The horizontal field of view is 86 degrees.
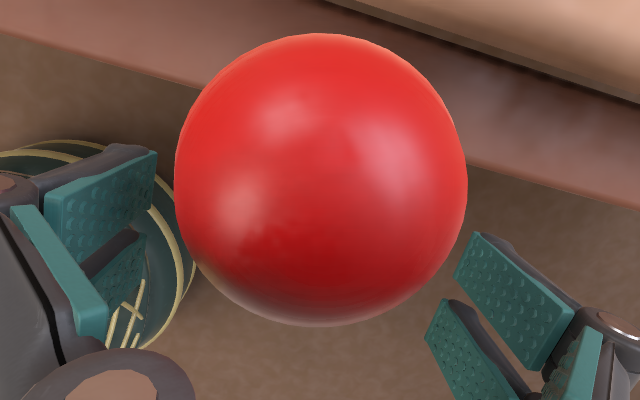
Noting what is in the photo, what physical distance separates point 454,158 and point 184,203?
0.04m

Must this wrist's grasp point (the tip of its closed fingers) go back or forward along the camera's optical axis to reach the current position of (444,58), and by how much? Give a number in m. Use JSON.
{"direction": "forward", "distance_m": 0.025}

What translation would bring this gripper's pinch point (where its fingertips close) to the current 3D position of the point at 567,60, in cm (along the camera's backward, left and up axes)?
(-0.1, -9.7, 7.3)

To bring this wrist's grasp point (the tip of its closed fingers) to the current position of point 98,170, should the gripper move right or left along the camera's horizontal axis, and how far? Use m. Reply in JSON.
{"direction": "left", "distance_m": 0.049}

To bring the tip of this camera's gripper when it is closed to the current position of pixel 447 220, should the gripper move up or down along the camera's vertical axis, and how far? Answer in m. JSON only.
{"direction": "up", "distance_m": 0.017}

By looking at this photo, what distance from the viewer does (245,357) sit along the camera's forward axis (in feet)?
3.63

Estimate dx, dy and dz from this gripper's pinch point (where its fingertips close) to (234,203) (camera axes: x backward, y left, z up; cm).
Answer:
(8.1, 0.7, 2.0)

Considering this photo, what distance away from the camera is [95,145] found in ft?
2.72

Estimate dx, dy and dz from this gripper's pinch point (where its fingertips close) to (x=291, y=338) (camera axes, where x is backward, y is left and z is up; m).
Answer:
(-0.963, 0.085, -0.416)

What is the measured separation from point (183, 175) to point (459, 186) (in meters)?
0.04

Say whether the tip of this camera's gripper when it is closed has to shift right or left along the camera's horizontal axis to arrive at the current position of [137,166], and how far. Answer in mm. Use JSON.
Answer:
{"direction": "left", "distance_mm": 48}

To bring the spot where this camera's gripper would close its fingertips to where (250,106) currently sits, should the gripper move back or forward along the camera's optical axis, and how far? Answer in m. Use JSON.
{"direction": "back", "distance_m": 0.082}

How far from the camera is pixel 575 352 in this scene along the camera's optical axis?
7.0cm

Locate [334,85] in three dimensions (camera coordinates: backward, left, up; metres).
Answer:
(-0.045, -0.002, 0.015)

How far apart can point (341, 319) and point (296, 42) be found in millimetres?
45

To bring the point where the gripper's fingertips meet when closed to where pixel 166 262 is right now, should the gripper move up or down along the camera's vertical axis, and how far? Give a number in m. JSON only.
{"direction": "down", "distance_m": 0.122}

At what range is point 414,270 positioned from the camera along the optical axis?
0.175 feet

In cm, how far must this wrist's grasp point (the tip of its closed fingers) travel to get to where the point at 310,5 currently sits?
10.2

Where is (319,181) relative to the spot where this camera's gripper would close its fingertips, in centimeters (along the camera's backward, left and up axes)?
(8.3, -0.5, 2.3)

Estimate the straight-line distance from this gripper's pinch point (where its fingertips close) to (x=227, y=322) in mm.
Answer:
1034
